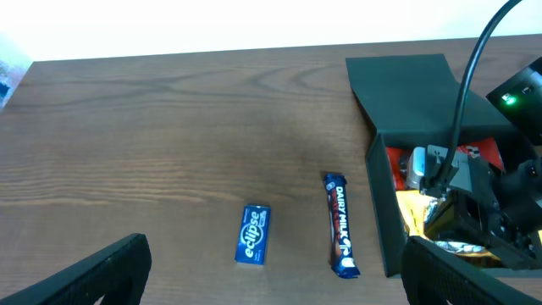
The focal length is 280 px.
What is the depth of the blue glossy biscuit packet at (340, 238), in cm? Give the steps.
Real size ≈ 14.6 cm
Opposite edges: (330, 173), (347, 278)
Size in pixels = √((347 - 330)² + (278 - 173)²) = 106 px
Distance from the camera = focal length · real size / size in pixels = 280 · 14.6 / 106 = 38.6 cm
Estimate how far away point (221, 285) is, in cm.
37.2
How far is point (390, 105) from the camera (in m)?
0.449
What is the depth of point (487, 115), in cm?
39.8
